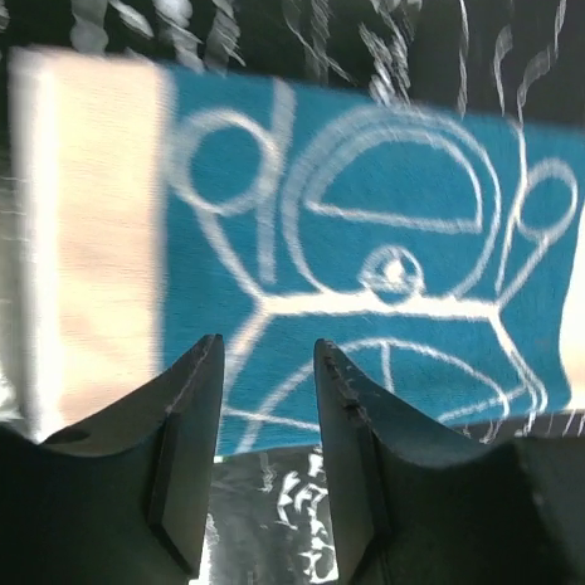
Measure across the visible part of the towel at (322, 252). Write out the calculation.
Actual size ≈ 17.6 cm
Endpoints: (306, 443), (336, 91)
Size in the image = √((336 - 306)² + (443 - 91)²) = 353 px
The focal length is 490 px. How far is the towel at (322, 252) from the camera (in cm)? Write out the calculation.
Depth = focal length · actual size / size in the image = 490 · 17.6 / 353 = 24.4 cm
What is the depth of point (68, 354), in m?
0.227
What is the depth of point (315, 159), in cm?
23.7
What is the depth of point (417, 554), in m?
0.056
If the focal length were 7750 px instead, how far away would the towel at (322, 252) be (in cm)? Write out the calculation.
Depth = focal length · actual size / size in the image = 7750 · 17.6 / 353 = 386.4 cm
